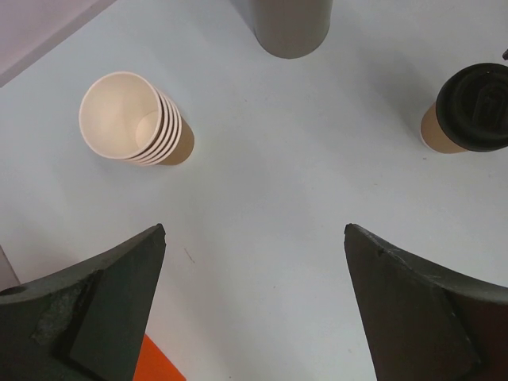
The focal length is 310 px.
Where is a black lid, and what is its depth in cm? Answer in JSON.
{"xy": [471, 105], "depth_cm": 29.9}
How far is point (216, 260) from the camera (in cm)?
42.4
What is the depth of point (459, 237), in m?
0.39
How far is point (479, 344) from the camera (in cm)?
6.0
